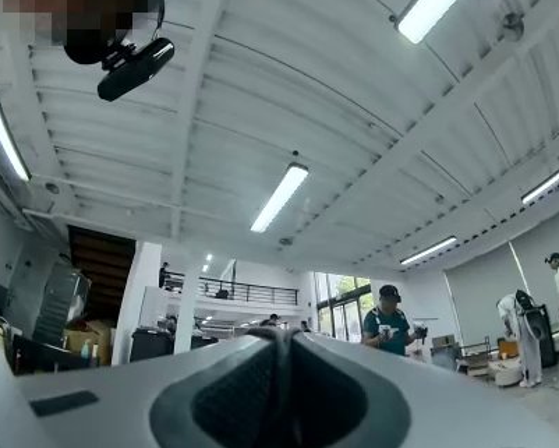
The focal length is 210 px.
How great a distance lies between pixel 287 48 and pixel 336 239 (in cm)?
300.5

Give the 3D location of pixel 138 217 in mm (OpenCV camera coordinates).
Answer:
(-2222, -122, 2977)

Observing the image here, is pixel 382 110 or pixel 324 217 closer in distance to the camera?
pixel 382 110

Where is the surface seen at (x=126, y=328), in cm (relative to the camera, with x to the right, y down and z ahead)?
(-233.6, 156.3, 257.7)

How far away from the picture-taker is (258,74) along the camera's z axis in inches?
56.37

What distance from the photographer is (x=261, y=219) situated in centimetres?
253.0

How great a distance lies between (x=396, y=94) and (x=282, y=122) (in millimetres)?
1040

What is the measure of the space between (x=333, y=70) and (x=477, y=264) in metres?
4.915

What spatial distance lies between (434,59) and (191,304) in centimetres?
395.0

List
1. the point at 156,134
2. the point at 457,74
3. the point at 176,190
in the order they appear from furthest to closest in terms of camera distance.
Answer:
the point at 176,190 → the point at 156,134 → the point at 457,74

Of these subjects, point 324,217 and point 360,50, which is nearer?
point 360,50

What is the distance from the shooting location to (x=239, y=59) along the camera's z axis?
1324mm

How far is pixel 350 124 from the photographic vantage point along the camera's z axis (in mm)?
1805

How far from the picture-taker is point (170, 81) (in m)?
1.414

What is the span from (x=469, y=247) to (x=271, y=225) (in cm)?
433.9

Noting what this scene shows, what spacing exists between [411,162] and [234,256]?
3.004m

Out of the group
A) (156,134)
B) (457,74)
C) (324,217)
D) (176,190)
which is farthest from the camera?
(324,217)

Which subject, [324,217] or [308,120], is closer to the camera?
[308,120]

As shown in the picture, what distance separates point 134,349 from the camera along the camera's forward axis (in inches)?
95.09

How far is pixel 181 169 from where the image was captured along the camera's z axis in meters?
2.016

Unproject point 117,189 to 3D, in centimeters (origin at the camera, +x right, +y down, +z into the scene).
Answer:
(-216.4, -47.9, 241.5)

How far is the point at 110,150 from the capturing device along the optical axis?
1894mm

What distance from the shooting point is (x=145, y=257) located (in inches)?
134.50
